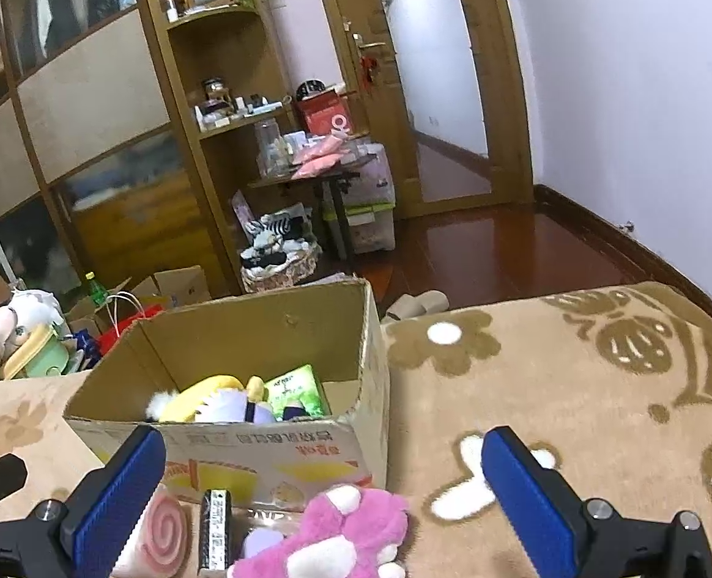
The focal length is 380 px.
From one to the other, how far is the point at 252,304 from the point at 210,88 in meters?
1.27

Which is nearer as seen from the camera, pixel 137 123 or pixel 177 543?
pixel 177 543

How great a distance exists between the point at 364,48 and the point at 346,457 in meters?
1.82

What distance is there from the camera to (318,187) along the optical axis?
150.9 centimetres

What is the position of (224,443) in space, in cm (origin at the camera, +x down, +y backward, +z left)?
(9.2, -20.1, 7.7)

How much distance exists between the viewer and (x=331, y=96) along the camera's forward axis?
1.49m

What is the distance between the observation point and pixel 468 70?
1629 millimetres

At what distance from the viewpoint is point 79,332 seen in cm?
94.0

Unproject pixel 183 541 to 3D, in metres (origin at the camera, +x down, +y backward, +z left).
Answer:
(0.193, -0.219, 0.130)

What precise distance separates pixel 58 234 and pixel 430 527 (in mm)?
1682

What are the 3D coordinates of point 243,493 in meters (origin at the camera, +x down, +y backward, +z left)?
(0.147, -0.235, 0.080)

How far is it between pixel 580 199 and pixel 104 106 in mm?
2045

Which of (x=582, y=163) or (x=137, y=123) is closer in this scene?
(x=137, y=123)

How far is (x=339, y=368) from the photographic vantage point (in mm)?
348

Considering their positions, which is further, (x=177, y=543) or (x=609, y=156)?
(x=609, y=156)

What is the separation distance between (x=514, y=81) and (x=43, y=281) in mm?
2614

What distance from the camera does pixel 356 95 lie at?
1628mm

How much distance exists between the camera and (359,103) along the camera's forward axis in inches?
65.19

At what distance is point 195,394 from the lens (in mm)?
271

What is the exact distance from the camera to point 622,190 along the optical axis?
3.961 ft

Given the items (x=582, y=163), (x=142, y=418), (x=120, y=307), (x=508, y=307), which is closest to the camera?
(x=142, y=418)

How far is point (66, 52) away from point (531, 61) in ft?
6.86

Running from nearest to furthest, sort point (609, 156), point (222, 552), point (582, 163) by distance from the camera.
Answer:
point (222, 552) < point (609, 156) < point (582, 163)
